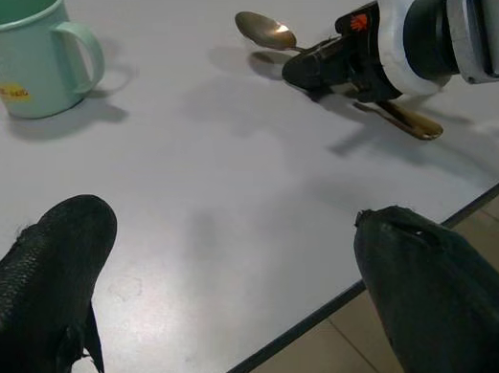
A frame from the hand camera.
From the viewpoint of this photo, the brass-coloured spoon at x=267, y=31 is 13.2 inches away.
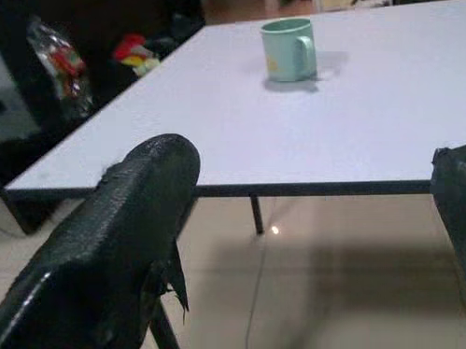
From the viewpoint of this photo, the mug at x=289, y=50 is 20.8 inches away.
